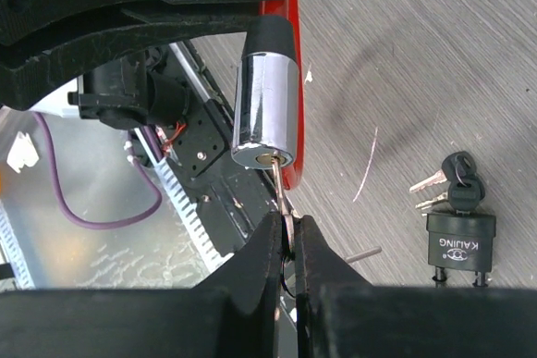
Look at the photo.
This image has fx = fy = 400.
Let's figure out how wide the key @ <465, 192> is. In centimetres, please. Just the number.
3.0
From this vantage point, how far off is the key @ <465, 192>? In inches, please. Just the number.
13.6
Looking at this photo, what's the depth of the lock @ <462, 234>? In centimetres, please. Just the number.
33.9
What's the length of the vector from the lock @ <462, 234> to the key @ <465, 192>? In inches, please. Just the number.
1.4
